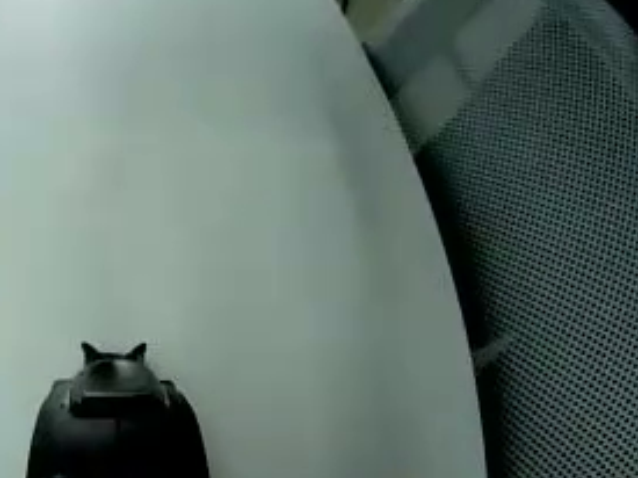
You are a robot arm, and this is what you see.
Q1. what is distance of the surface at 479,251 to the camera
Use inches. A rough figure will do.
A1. Looks like 12 inches.

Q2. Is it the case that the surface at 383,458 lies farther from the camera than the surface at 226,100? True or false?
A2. false

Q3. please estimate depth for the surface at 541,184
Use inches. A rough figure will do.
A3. 11 inches.

